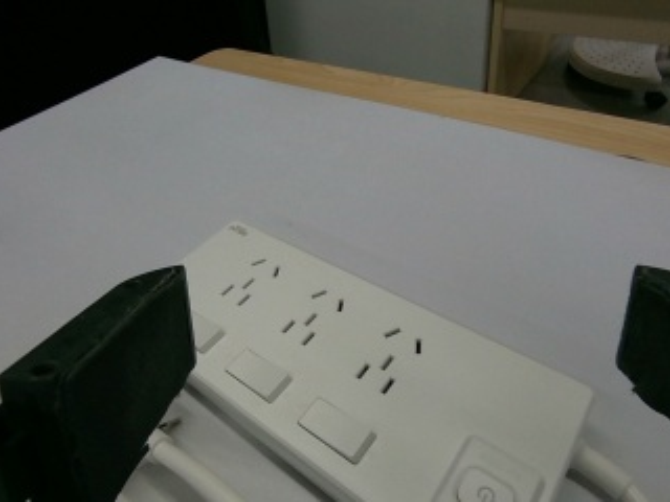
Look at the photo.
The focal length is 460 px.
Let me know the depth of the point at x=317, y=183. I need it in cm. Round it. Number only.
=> 34
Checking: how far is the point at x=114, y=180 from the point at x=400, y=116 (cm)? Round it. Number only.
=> 25
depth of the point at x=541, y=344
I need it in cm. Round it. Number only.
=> 22
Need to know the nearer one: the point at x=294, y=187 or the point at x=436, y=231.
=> point at x=436, y=231
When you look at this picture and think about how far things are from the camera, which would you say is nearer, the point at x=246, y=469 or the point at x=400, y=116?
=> point at x=246, y=469
